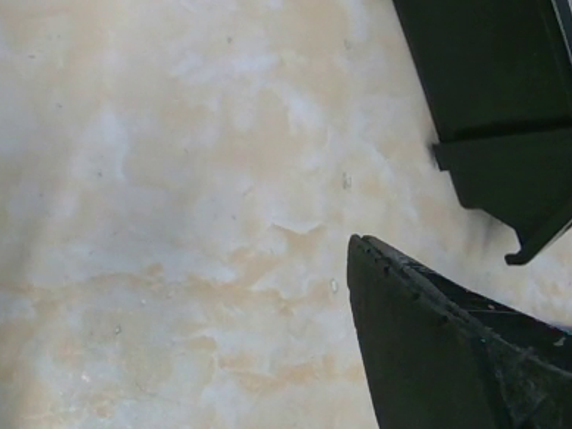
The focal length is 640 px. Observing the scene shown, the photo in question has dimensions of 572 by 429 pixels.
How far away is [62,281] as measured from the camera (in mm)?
216

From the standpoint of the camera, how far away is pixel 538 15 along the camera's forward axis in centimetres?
26.0

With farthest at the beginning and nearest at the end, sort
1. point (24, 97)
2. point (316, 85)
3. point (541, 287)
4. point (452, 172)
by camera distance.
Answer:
point (541, 287)
point (452, 172)
point (316, 85)
point (24, 97)

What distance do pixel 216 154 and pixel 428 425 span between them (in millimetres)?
162

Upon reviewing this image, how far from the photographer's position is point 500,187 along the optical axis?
12.29 inches

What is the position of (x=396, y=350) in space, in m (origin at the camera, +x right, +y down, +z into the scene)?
(0.020, 0.025, 0.127)

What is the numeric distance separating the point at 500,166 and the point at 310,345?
11.7 centimetres

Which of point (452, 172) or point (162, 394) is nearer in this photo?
point (162, 394)

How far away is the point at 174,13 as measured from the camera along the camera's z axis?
0.801ft

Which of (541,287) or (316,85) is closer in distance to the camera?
(316,85)

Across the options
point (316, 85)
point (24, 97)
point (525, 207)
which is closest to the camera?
point (24, 97)

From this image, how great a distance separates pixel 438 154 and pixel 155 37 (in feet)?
0.517

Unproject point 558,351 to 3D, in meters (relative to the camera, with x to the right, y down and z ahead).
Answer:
(0.036, 0.018, 0.095)

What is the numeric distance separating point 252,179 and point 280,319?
59 millimetres

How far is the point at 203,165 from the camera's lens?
9.88 inches

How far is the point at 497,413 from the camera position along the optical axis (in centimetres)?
9.1

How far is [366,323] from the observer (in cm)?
14.4

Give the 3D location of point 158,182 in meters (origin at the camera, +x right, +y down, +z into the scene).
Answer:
(-0.049, -0.012, 0.239)

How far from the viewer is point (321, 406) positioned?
11.18 inches

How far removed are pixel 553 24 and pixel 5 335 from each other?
0.229 m

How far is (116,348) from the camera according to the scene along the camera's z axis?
0.228 meters

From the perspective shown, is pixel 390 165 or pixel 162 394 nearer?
pixel 162 394

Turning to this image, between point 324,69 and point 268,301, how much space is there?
0.106 meters
